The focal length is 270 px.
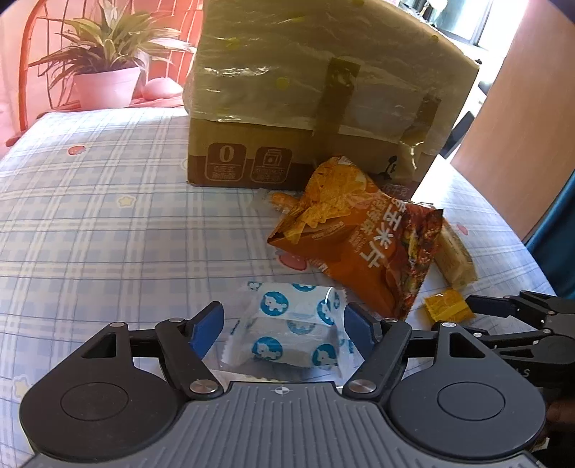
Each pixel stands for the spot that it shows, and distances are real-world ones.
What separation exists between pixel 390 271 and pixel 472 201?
403mm

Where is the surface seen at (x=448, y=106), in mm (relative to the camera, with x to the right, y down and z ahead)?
(185, -151, 228)

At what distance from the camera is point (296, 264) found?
22.2 centimetres

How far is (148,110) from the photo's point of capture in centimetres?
36.5

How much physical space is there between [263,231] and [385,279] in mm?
112

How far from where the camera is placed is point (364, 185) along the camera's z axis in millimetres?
204

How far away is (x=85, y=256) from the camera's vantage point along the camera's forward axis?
0.17 meters

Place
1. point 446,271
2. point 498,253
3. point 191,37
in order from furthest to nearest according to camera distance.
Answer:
point 191,37 > point 498,253 > point 446,271

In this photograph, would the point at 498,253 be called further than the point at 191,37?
No

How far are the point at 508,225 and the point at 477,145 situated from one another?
232 millimetres

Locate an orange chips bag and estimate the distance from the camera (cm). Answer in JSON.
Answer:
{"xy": [355, 237], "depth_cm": 18.7}

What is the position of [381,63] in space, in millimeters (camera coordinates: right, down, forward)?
(86, -155, 184)

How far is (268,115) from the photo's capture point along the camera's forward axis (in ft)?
0.68

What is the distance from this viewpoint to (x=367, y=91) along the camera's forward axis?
0.20 meters

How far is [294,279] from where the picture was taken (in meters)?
0.21

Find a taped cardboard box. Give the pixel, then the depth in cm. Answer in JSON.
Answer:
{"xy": [308, 107], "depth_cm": 20.9}

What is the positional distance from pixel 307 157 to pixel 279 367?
0.19 meters

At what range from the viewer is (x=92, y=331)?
0.456 ft

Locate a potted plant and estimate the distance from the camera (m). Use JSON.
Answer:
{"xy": [104, 68], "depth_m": 0.341}

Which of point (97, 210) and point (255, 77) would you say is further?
point (97, 210)
